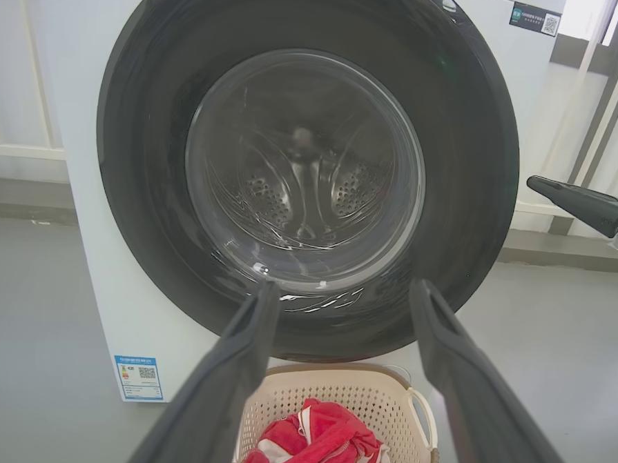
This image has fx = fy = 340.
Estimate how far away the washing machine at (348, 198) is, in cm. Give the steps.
Physical size ~ 53.7 cm
Edges: (74, 198), (514, 198)
Size in pixels = 514 - 74 = 440 px
Depth = focal length * physical size / size in pixels = 340 * 53.7 / 440 = 41.5 cm
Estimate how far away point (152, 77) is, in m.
0.347
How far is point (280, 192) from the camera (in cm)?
50.6
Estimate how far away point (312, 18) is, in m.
0.340
